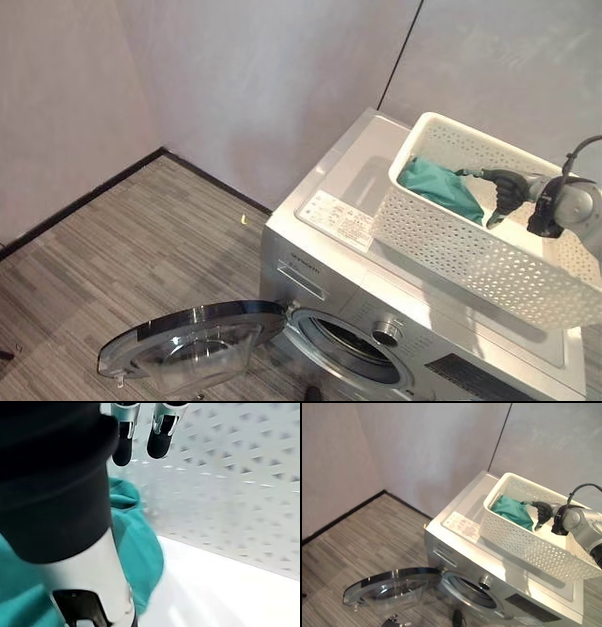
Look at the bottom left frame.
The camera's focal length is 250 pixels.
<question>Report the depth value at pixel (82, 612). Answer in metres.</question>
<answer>0.070 m</answer>
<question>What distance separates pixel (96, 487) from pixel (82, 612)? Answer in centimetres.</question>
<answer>3.7 cm</answer>
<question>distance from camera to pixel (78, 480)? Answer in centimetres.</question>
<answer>5.3 cm</answer>
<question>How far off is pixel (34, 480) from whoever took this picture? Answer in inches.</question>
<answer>1.9 in</answer>
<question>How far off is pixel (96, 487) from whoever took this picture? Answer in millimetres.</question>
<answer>62 mm</answer>
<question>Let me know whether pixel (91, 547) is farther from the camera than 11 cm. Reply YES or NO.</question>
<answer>NO</answer>
